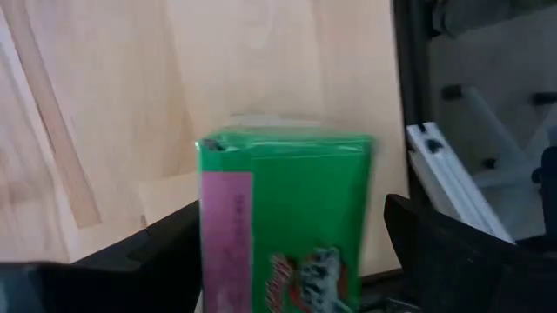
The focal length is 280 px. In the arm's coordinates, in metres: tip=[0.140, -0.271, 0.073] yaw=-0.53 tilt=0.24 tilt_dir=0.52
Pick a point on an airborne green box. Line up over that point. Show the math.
Airborne green box: pixel (285, 175)
Going straight down, the gripper lands at: (306, 208)
Error right in the image ≈ -0.012 m
Error up in the image ≈ 0.018 m
Image right, in the arm's axes = (cos(yaw), sin(yaw)) = (cos(-0.53), sin(-0.53)) = (0.863, -0.506)
Image up, in the arm's axes = (-sin(yaw), cos(yaw)) = (0.506, 0.863)
Move = error right × image right + error up × image up = -0.012 × (0.863, -0.506) + 0.018 × (0.506, 0.863) = (-0.001, 0.022) m
New position = tip + move = (0.140, -0.271) + (-0.001, 0.022) = (0.139, -0.249) m
Length of the move = √((-0.001)² + 0.022²) = 0.022 m
Lined up already (within 0.02 m)? 0.022 ≥ 0.02, so no
